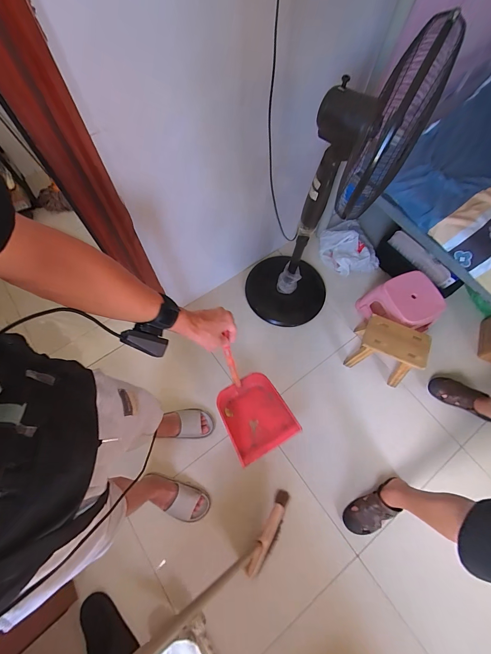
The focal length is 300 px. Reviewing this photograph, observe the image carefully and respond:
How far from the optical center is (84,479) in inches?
15.32

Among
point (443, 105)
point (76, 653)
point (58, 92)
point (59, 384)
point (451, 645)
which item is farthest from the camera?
point (443, 105)

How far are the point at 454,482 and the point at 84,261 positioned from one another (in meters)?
1.615

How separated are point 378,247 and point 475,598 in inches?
59.04

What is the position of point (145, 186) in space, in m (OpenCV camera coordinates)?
(-0.360, -0.510, 1.070)

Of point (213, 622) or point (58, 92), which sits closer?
point (58, 92)

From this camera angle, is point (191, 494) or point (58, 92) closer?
point (58, 92)

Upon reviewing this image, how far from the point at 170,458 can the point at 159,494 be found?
0.142m

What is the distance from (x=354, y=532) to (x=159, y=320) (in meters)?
1.165

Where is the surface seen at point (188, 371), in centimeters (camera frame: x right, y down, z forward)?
(-25.1, 19.4, 134.6)

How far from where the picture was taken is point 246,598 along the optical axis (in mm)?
1071

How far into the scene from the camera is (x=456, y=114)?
3.999ft

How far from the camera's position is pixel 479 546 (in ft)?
2.251

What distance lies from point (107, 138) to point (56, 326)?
2.276 ft

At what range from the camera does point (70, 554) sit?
1.456ft

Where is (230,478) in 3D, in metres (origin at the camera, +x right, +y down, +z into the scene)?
(-0.069, 0.666, 1.366)

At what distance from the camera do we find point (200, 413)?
1278mm

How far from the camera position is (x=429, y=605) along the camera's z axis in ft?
3.892

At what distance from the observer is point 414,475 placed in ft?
3.945

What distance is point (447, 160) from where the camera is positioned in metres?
1.152

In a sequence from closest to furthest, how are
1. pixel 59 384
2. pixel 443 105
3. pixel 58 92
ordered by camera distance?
pixel 59 384
pixel 58 92
pixel 443 105

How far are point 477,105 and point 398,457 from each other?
4.715 ft

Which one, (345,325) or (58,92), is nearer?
(58,92)
